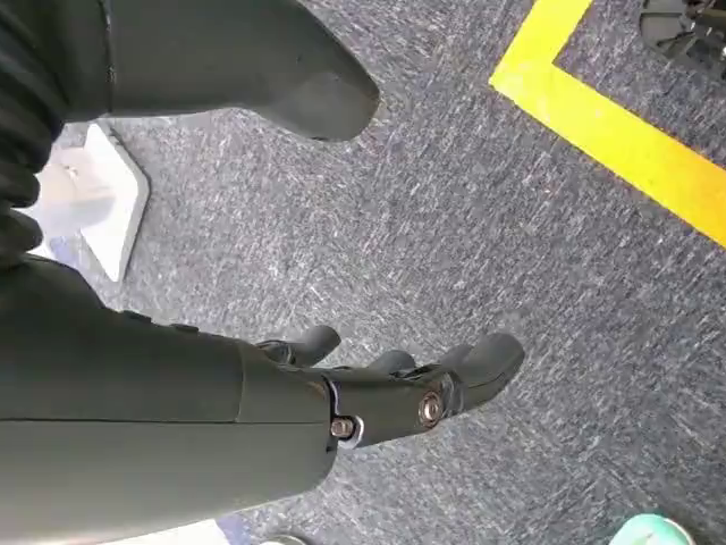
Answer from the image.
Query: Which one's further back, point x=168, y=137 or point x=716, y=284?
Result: point x=168, y=137
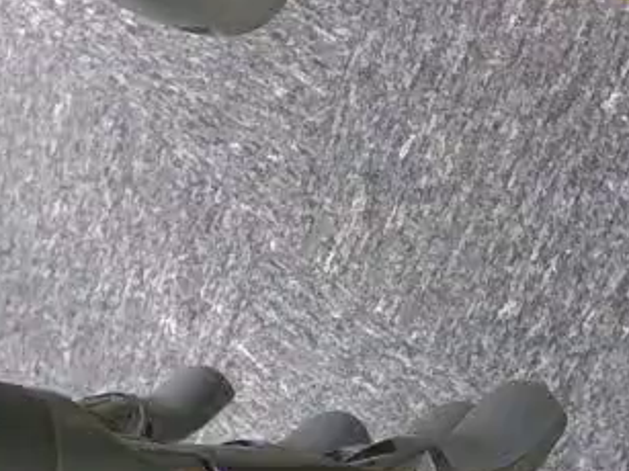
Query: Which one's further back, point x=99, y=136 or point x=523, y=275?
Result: point x=99, y=136
